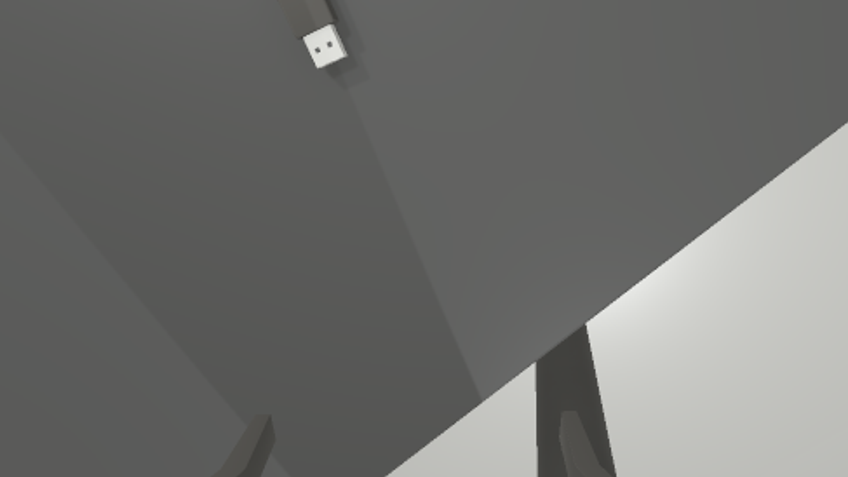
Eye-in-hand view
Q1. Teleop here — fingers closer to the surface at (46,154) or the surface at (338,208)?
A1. surface at (338,208)

